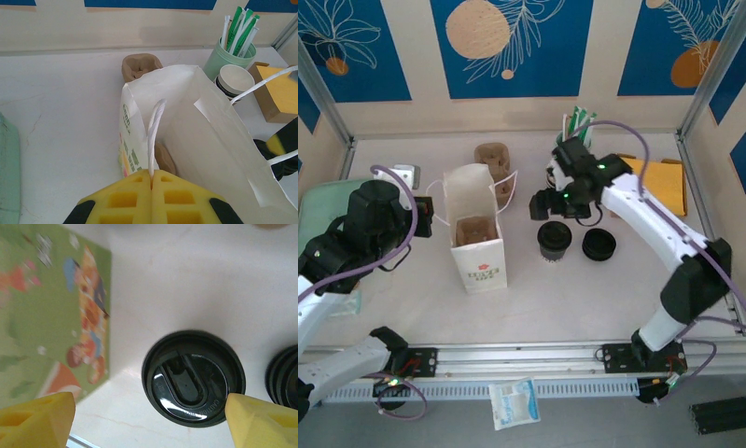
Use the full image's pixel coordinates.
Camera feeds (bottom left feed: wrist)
[request] What left-right shift would put the TCP in line with the takeout coffee at (193, 378)? Use mm. Use signs: + is right.
[reply] +34
[request] Report the distance the takeout coffee at (193, 378) lies ahead of the fingertips along the gripper's heading. Use mm.
[reply] 47
